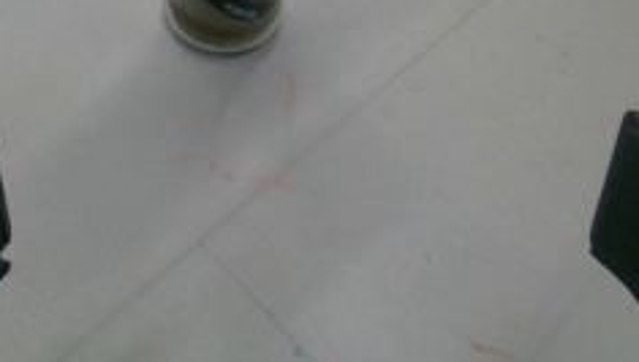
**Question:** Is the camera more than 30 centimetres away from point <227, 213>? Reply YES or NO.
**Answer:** NO

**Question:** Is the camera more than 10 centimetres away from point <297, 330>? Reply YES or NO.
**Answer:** YES

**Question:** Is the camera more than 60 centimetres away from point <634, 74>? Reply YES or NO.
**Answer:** NO

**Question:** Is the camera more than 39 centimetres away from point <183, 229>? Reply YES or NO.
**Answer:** NO

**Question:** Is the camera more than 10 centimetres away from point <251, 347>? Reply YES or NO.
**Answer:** YES

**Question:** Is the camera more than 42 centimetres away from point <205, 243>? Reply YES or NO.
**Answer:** NO

